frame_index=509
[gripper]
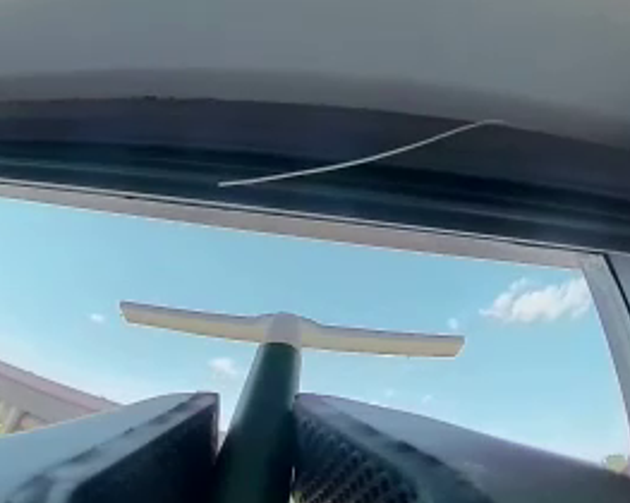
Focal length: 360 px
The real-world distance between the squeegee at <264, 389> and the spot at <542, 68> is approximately 14.6 in.
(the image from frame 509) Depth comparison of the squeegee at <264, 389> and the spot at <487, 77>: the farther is the spot at <487, 77>.
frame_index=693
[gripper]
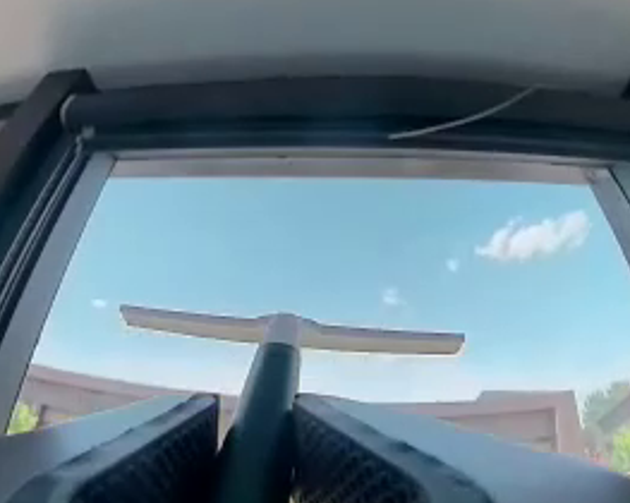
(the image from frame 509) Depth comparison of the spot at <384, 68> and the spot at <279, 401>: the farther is the spot at <384, 68>.
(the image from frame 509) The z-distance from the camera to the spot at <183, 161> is 10.2 in.
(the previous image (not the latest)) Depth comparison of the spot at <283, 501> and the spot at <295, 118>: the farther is the spot at <295, 118>.
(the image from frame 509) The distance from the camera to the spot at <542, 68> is 11.9 in.
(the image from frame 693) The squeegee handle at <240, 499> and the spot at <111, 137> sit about 17.7 in from each other.
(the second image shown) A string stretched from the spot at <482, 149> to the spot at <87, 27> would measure 21.7 in.
